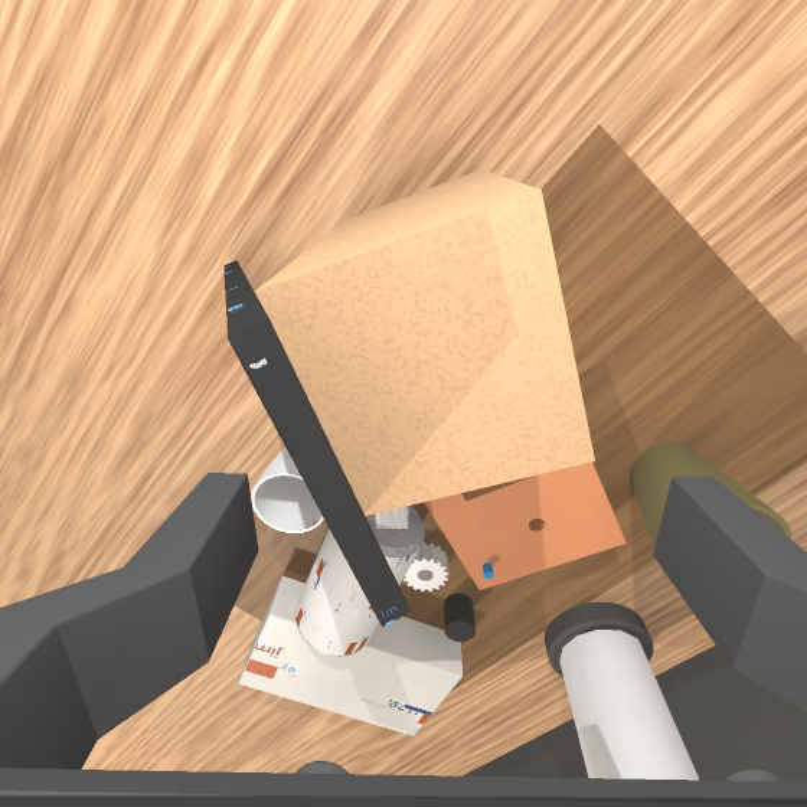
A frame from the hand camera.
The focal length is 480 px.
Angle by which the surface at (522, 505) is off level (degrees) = 0
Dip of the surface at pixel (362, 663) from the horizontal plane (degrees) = 0
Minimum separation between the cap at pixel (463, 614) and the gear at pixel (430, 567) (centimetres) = 3
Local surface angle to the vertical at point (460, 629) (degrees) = 88
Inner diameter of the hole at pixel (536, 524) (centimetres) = 1
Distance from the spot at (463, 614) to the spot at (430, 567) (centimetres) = 6
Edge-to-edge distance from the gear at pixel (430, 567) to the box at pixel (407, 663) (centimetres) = 5
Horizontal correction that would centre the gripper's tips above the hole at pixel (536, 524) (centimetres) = 18
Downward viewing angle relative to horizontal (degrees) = 62
